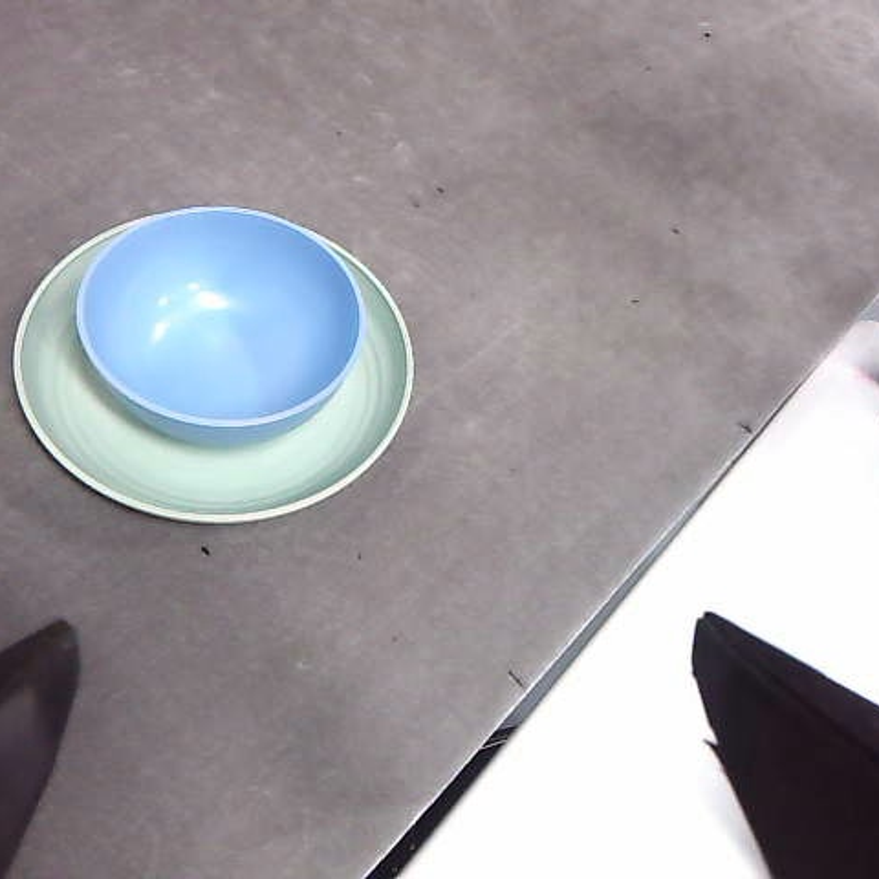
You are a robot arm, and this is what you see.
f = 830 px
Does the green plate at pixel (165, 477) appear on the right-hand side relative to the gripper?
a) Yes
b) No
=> b
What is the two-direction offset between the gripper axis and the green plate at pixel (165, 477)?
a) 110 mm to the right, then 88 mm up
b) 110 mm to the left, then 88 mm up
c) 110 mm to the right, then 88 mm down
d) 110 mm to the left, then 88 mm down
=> d
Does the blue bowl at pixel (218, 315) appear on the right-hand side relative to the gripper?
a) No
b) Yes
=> a
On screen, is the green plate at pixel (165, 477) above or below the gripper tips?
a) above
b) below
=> a
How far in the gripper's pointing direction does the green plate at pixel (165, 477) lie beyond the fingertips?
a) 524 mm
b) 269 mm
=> b
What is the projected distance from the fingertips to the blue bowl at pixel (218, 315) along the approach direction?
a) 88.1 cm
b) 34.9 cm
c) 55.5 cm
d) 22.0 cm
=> b
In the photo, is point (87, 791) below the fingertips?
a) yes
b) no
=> a
